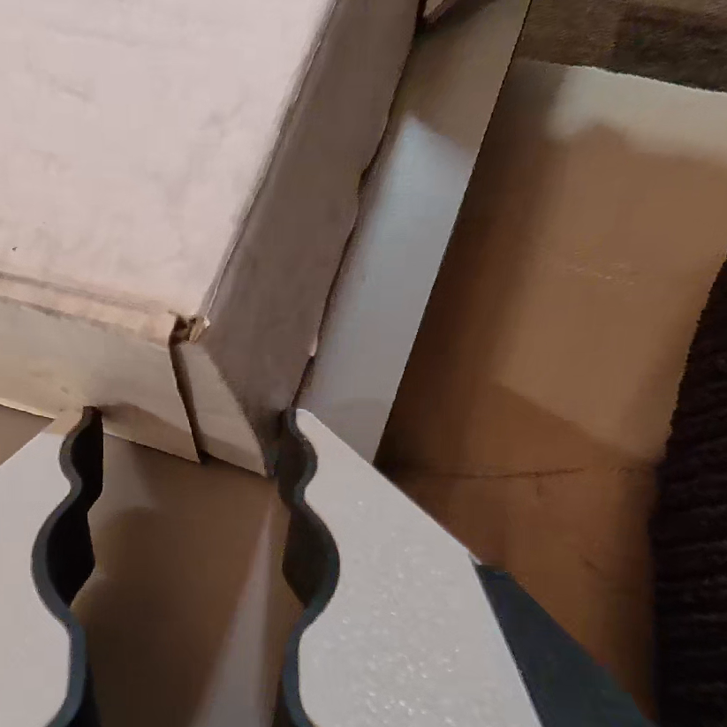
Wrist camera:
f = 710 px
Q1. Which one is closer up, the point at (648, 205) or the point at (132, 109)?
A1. point at (132, 109)

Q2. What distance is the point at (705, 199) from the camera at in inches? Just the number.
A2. 11.5

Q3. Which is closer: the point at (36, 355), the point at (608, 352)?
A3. point at (36, 355)

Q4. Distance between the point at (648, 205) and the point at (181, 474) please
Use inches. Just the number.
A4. 8.0

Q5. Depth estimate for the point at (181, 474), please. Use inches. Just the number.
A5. 6.0

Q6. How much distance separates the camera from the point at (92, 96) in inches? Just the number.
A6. 5.2

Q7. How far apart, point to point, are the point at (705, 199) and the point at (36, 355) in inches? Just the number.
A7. 9.6

